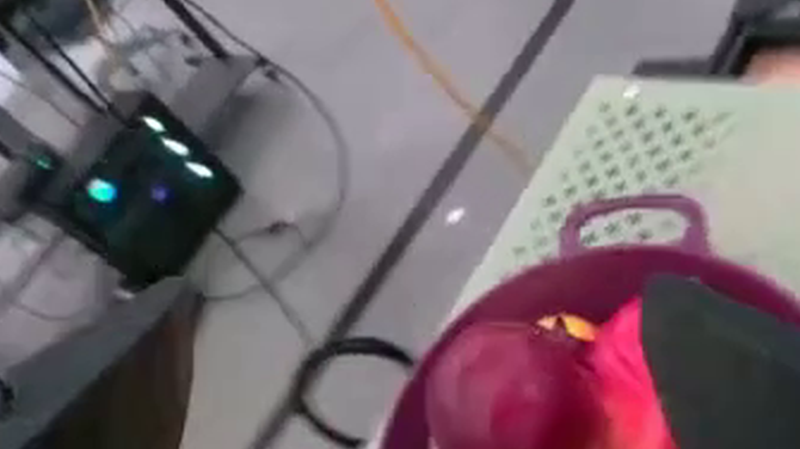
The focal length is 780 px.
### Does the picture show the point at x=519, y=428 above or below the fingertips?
below

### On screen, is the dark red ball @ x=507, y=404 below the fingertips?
yes

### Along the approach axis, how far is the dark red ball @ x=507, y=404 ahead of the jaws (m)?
0.077 m

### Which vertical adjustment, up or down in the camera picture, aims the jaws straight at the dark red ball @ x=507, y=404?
down

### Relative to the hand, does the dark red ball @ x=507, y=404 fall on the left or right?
right

